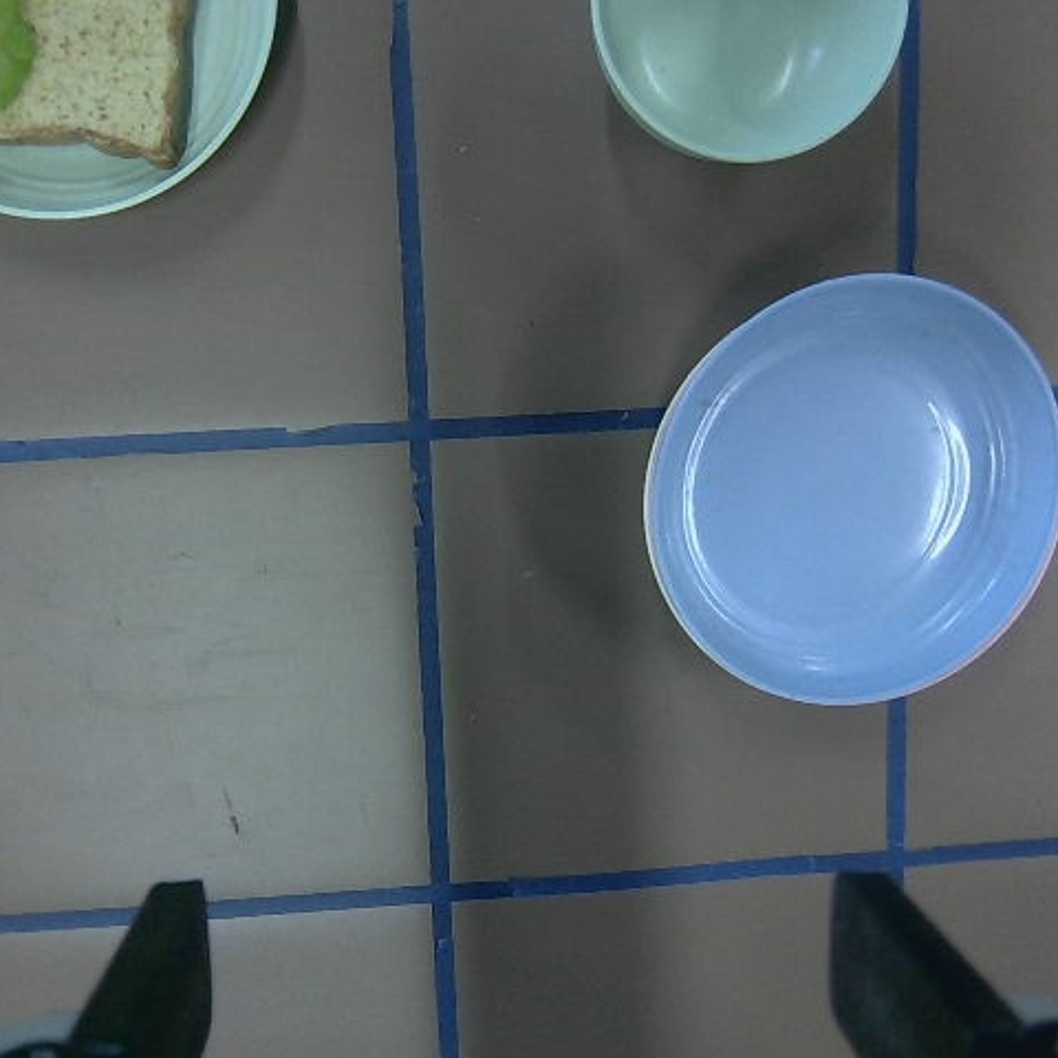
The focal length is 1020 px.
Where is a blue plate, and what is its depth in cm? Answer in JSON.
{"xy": [856, 490], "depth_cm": 51.2}
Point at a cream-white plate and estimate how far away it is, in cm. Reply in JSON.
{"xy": [78, 181], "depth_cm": 47.0}
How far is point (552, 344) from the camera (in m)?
0.500
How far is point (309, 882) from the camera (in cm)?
53.0
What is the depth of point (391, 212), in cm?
48.8
